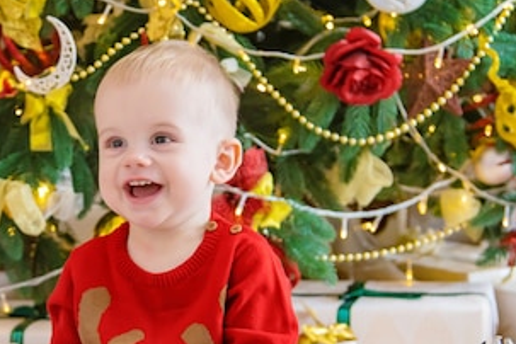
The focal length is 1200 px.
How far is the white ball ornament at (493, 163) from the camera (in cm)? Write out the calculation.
Opposite edges: (472, 166), (513, 166)
Actual size ≈ 7.4 cm
Apparent size = 513 − 472 = 41 px
Depth = focal length × actual size ÷ apparent size = 1200 × 7.4 ÷ 41 = 216.6 cm
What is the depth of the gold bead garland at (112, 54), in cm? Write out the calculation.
Opposite edges: (71, 77), (147, 34)
Actual size ≈ 15.0 cm
Apparent size = √((147 − 71)² + (77 − 34)²) = 87 px
Depth = focal length × actual size ÷ apparent size = 1200 × 15.0 ÷ 87 = 206.9 cm
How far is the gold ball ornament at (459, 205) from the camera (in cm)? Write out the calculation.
Opposite edges: (439, 206), (480, 206)
Actual size ≈ 7.6 cm
Apparent size = 480 − 439 = 41 px
Depth = focal length × actual size ÷ apparent size = 1200 × 7.6 ÷ 41 = 222.4 cm
